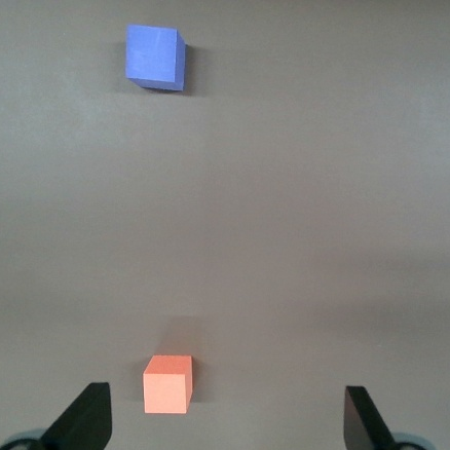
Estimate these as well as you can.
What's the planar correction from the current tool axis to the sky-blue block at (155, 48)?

Move the gripper 10.7 cm left and 25.9 cm up.

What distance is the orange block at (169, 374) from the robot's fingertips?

Something like 43.2 cm.

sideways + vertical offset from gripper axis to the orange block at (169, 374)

In the gripper frame, pointing the fingers straight at the orange block at (169, 374) calls for a shift of 11.1 cm left and 16.5 cm down.

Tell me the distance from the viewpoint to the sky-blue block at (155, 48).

Somewhere near 46.8 cm.

